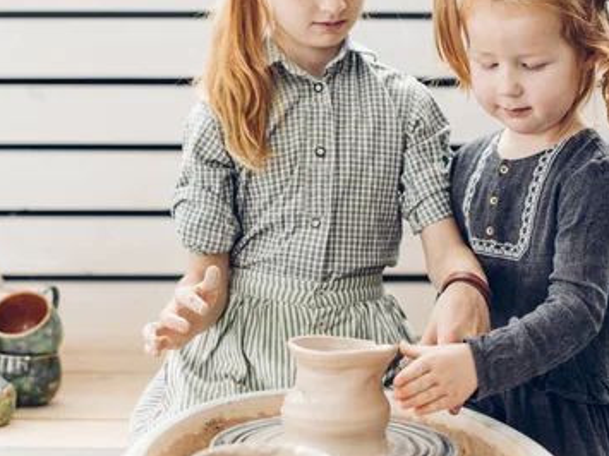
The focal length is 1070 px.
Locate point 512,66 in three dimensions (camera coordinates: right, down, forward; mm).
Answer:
(355, -278, 1827)

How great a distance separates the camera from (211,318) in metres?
2.15

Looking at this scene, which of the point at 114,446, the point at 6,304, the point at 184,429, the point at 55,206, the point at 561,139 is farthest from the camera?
the point at 55,206

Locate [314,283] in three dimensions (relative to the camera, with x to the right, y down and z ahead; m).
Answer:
(0.02, 0.11, 2.14)

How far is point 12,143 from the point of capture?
3.16m

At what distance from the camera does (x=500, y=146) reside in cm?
205

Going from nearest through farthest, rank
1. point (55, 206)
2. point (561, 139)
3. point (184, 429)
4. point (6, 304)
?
point (184, 429)
point (561, 139)
point (6, 304)
point (55, 206)

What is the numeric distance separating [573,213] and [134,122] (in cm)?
167

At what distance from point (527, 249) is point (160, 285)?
1550mm

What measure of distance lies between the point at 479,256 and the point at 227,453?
0.95m

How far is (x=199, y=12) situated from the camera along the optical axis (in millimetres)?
3137

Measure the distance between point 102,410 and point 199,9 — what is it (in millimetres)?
1230

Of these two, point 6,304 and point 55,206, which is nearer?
point 6,304

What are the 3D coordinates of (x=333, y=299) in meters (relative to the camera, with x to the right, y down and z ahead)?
(0.06, 0.14, 2.16)

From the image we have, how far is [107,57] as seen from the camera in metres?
3.13

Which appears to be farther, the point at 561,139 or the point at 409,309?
the point at 409,309

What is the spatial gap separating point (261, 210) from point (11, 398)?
775 mm

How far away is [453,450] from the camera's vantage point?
1.56m

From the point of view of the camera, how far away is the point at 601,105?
3241mm

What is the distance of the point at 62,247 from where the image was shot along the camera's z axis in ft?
10.5

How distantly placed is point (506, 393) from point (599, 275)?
0.30 m

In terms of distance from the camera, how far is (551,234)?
6.16ft

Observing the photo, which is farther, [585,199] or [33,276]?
[33,276]
